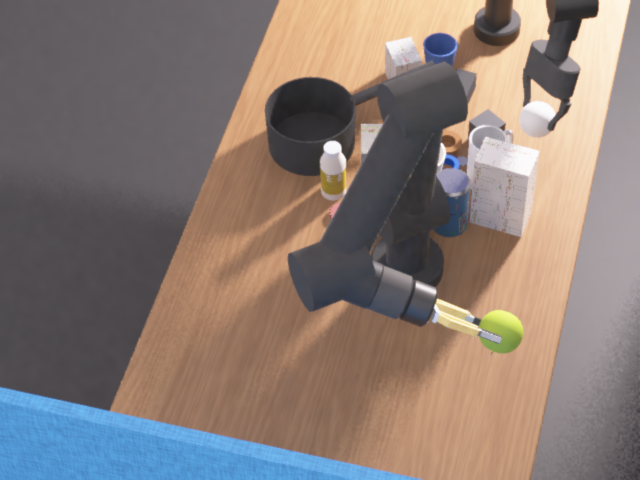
checking depth order, the ball at column 536, row 119 or the spot at column 204, row 144 nearer the camera?

The ball at column 536, row 119

From this vantage point, how far off is the spot at column 451, row 469, in metres?

2.51 meters

The can at column 456, row 200 is how far from the camera, in metres?

2.73 meters

distance camera the cup at column 440, row 48
Report lengths in metres.

3.05 meters

Tell me the distance from the camera to the bottle at column 333, row 172. Report lengths in metres.

2.82 meters

What is the distance between the spot at column 566, row 336 and the ball at column 536, row 119, measured point to point, in metres?

0.79 meters

